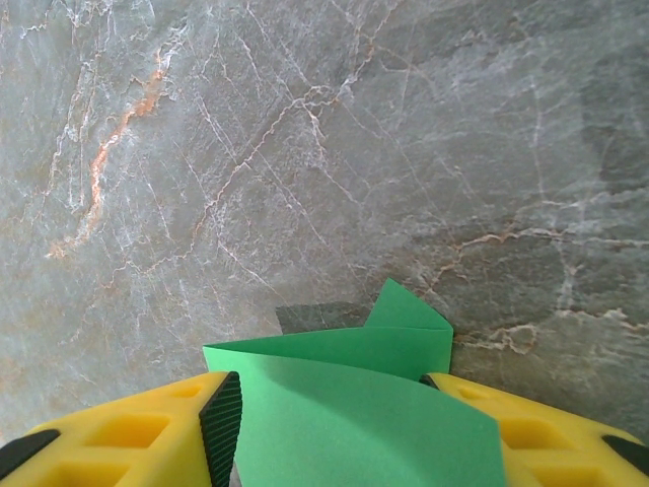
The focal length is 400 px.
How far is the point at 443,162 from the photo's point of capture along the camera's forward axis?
7.8 cm

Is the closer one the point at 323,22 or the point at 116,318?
the point at 323,22

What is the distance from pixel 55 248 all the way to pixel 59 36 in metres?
0.118

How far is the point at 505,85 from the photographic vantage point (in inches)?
2.70

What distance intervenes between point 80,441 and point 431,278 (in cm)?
7.0

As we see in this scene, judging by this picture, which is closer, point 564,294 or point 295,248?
point 564,294

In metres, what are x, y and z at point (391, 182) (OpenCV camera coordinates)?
(0.014, -0.013, 0.086)

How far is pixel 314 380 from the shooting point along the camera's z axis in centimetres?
8.9

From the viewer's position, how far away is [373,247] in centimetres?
9.3

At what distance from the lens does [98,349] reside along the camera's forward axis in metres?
0.220

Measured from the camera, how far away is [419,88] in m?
0.078

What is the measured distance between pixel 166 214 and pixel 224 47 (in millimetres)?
65

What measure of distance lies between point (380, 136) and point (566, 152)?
0.035 metres

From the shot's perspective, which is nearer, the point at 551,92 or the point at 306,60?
the point at 551,92

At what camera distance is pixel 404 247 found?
8.8 centimetres

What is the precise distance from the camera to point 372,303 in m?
0.097

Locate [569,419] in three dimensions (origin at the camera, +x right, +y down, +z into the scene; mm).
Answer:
(42, 31, 68)
